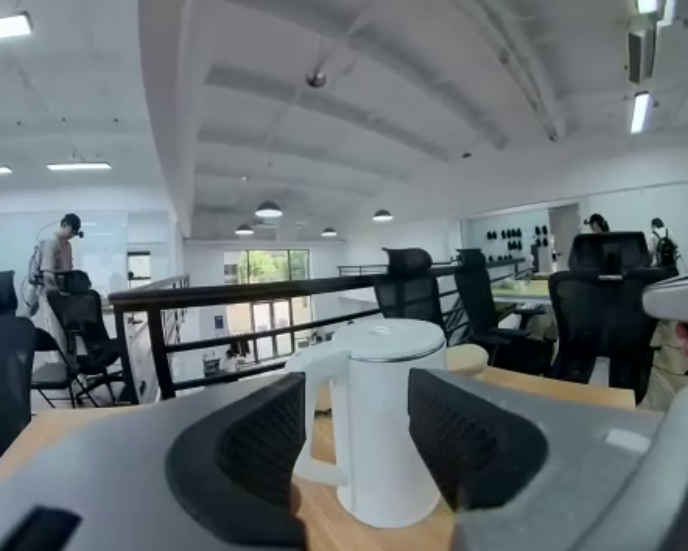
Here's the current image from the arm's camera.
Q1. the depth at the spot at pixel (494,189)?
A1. 444.8 cm

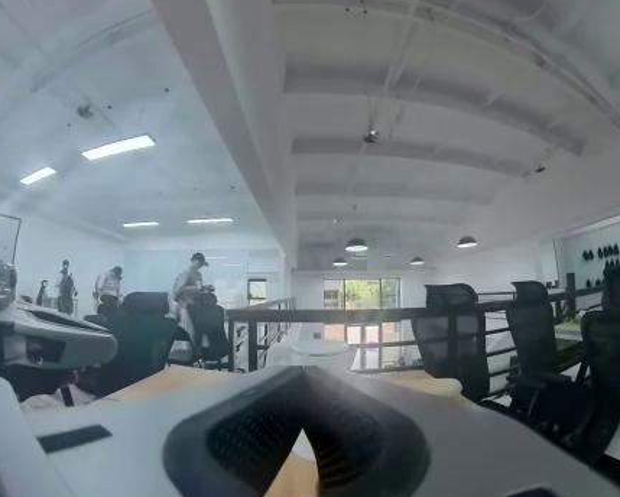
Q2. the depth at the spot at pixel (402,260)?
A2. 634.6 cm

